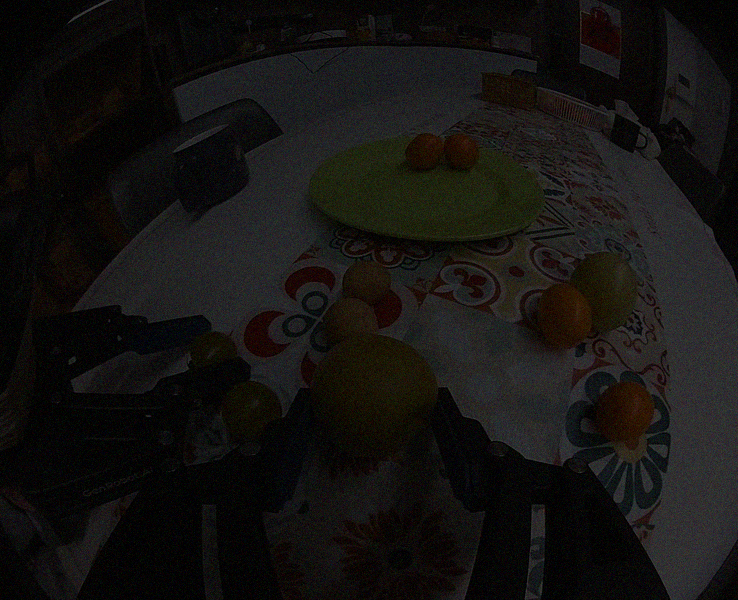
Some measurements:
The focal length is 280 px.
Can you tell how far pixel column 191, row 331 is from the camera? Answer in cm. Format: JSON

{"result_cm": 15.1}

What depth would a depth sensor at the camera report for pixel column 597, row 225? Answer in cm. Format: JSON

{"result_cm": 21.2}

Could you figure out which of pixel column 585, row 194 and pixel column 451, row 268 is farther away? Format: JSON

{"result": "pixel column 585, row 194"}

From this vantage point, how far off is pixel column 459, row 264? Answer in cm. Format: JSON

{"result_cm": 18.7}

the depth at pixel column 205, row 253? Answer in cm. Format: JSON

{"result_cm": 22.9}

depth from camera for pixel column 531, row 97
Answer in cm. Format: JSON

{"result_cm": 53.8}

